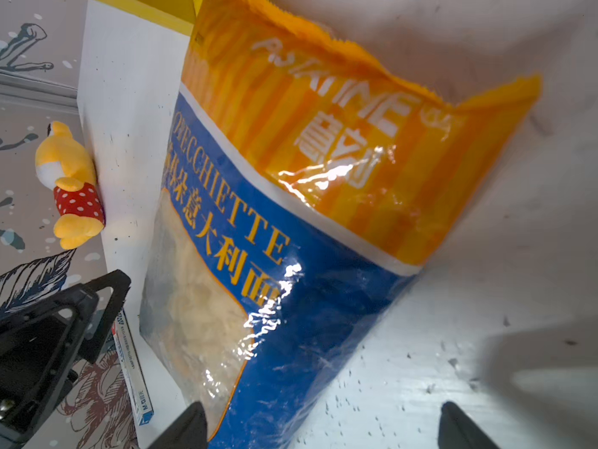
- offset from gripper axis to the bag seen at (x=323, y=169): 0.1 centimeters right and 6.9 centimeters up
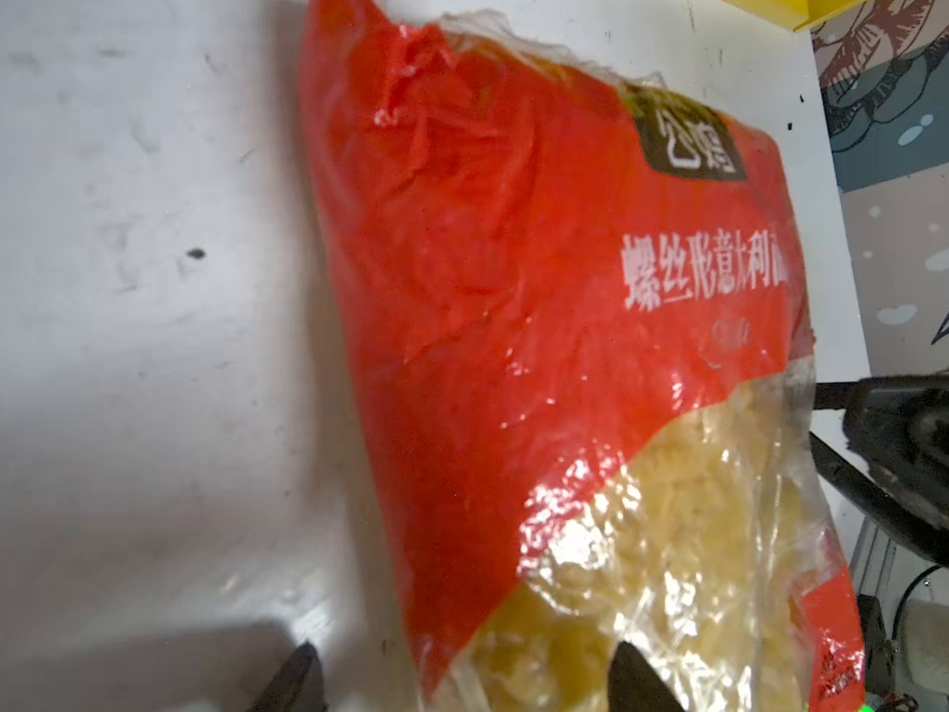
- offset from gripper axis to the red plastic macaroni bag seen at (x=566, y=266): 2.1 centimeters right and 6.3 centimeters up
